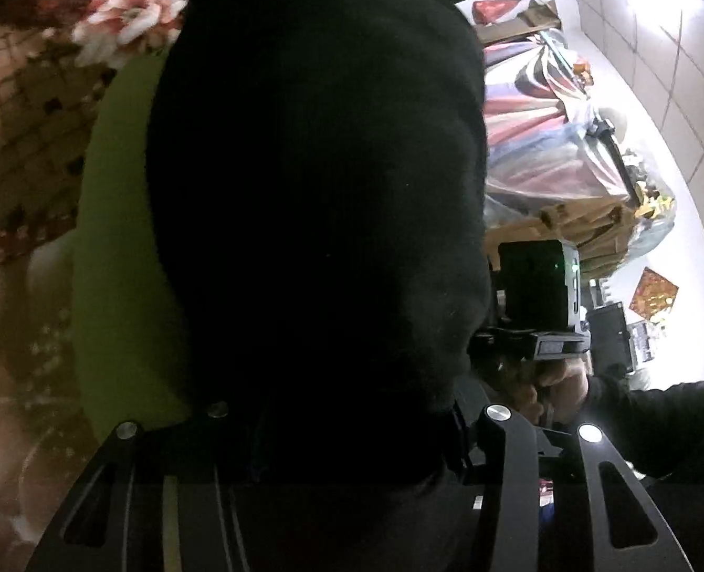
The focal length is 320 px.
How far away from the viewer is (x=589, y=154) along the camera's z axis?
148.8cm

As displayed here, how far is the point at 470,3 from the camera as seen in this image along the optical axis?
7.375 ft

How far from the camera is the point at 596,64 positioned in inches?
70.88

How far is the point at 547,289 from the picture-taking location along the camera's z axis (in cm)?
25.4

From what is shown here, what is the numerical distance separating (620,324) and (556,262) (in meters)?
2.89

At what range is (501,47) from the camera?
6.036 feet

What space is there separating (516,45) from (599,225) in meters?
1.69

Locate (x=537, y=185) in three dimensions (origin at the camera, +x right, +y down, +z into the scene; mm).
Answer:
(1123, -596, 1653)

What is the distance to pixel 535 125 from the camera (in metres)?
1.69

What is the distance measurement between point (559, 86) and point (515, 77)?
34.5 centimetres

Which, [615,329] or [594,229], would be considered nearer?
[594,229]

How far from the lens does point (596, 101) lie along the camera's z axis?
1757 mm

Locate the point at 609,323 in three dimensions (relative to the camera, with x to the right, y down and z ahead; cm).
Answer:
(225.7, 35.8, 216.7)

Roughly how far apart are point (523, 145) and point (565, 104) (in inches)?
19.89

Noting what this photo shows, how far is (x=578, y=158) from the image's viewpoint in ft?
4.98

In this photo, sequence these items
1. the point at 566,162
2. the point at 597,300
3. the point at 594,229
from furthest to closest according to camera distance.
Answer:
the point at 597,300
the point at 566,162
the point at 594,229

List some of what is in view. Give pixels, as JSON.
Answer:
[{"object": "bunched black garment", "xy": [322, 220]}]

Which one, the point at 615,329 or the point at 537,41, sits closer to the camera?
the point at 537,41
